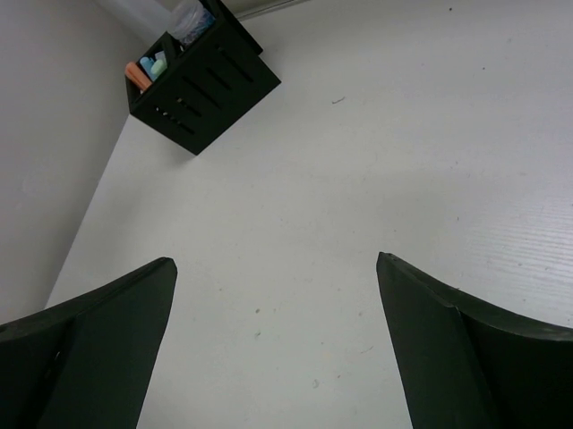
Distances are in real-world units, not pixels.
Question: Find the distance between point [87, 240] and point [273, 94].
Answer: Around 48 centimetres.

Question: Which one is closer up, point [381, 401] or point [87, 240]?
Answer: Point [381, 401].

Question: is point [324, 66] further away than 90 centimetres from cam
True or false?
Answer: False.

